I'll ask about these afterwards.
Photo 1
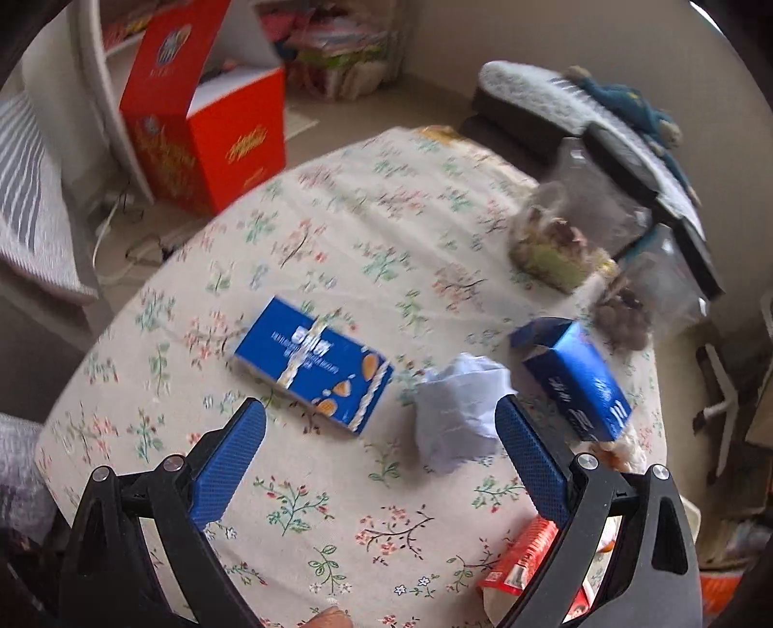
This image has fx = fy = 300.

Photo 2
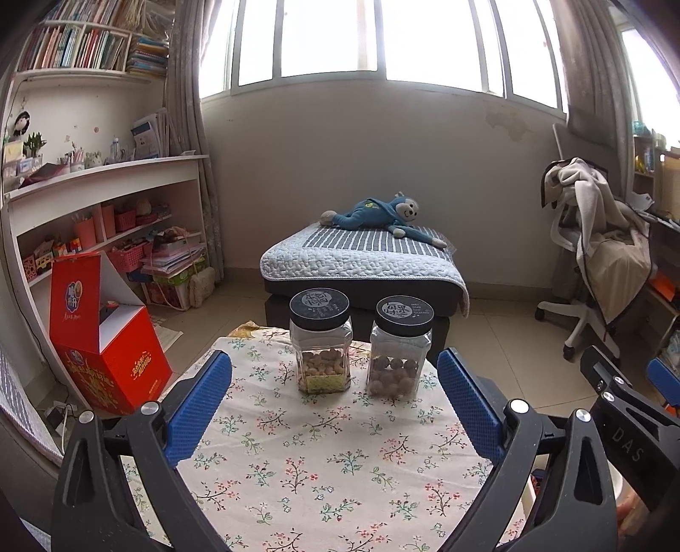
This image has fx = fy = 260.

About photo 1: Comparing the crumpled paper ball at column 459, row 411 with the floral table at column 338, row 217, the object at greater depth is the floral table.
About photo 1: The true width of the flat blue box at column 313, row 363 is 55 mm.
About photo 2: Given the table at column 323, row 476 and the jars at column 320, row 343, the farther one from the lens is the jars.
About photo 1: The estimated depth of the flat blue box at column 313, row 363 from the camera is 197 mm.
